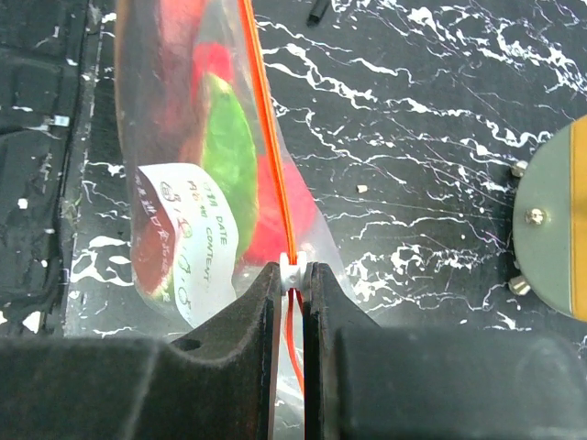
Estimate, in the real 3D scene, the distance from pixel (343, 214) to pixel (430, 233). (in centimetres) I get 11.6 centimetres.
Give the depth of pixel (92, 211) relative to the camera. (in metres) Roughly 0.343 metres.
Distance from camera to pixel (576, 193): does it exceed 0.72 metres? No.
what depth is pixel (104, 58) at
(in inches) Estimated at 14.3 inches.
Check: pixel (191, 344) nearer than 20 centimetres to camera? Yes.
